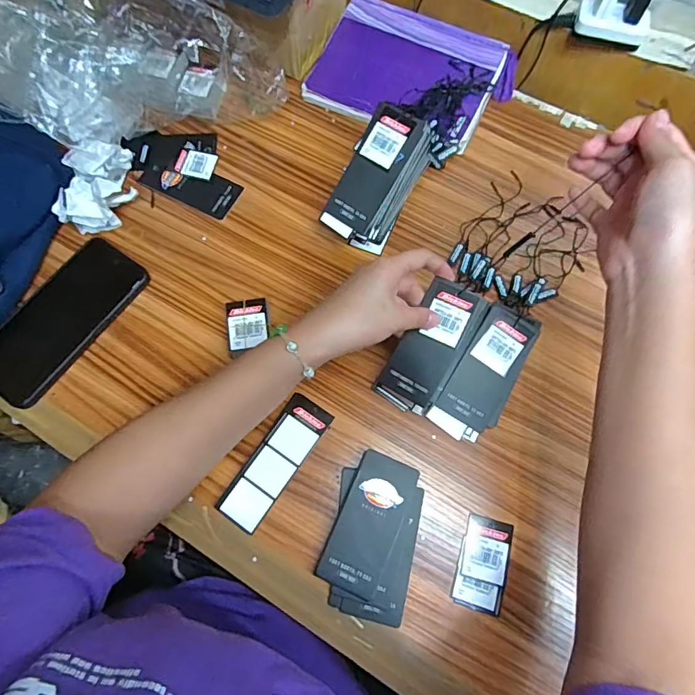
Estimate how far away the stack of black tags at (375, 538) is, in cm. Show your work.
Opposite edges: (391, 457), (350, 615)
Actual size ≈ 13.6 cm
Apparent size = √((391 − 350)² + (615 − 457)²) = 163 px
Focal length ≈ 460 px
Depth = focal length × actual size / apparent size = 460 × 13.6 / 163 = 38.4 cm
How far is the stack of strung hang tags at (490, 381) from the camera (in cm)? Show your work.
Opposite edges: (523, 316), (450, 436)
Actual size ≈ 12.9 cm
Apparent size = √((523 − 450)² + (436 − 316)²) = 140 px
Depth = focal length × actual size / apparent size = 460 × 12.9 / 140 = 42.4 cm
